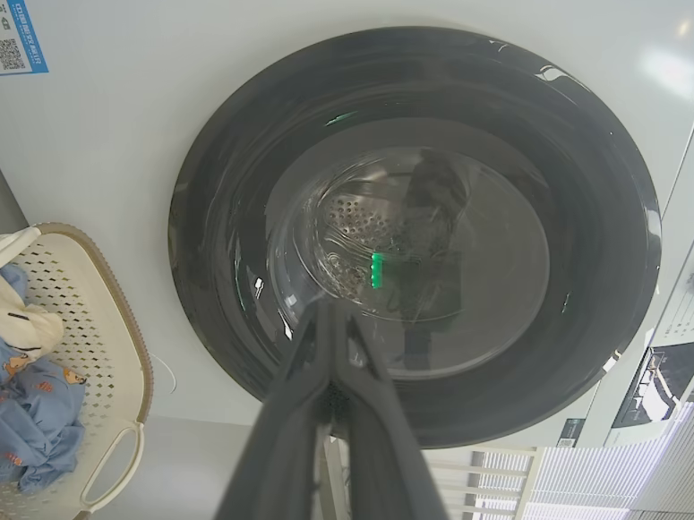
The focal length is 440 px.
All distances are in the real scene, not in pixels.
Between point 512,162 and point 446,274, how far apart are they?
159mm

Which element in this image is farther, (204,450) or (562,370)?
(204,450)

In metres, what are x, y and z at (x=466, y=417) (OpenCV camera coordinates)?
(0.136, 0.179, 0.513)

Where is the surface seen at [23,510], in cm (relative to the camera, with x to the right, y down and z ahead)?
(-30.8, 23.9, 41.7)

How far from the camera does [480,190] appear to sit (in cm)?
41.9

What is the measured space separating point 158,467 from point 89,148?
63.9 cm

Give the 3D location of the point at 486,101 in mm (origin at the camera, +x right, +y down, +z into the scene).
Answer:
(106, -121, 329)

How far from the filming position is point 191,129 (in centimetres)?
38.5

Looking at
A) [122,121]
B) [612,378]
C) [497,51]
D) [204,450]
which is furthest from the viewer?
[204,450]

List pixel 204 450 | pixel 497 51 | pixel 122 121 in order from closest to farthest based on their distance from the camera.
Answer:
pixel 497 51 < pixel 122 121 < pixel 204 450

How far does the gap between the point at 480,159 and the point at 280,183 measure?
17.9 centimetres

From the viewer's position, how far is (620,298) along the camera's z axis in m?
0.398

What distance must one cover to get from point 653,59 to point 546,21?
86 mm

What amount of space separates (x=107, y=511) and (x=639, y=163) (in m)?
0.815

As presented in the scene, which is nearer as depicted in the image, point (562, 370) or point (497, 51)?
point (497, 51)

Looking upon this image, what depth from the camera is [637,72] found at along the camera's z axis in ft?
1.047

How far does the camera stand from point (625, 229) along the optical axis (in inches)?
14.14

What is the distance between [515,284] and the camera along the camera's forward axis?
45.7 centimetres

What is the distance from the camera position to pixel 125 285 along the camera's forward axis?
20.24 inches

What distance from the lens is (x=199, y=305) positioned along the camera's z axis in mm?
468

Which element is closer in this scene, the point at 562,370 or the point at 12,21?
the point at 12,21

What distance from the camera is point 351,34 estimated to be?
12.13 inches

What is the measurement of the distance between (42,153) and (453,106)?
0.395 metres
